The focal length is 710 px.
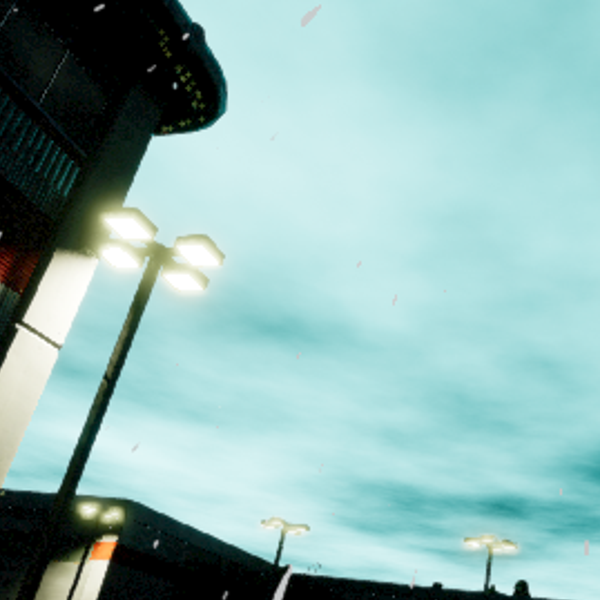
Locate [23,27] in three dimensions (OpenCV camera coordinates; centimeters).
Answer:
(-437, -450, 1342)

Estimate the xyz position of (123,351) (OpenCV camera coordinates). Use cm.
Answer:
(-292, 95, 1359)

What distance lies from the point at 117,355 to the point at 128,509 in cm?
3244

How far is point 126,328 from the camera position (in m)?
13.8

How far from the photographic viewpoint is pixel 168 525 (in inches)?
1827

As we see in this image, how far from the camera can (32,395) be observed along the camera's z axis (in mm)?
12879

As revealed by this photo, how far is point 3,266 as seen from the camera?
12.8 metres

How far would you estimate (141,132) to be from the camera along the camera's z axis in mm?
15369

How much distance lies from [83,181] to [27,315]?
8.93ft

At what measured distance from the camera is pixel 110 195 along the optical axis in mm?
14567

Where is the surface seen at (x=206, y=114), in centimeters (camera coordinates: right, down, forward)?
(-179, -393, 1627)

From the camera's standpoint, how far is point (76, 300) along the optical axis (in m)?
13.8

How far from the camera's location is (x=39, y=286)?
42.9 feet

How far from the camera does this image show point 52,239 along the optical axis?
532 inches
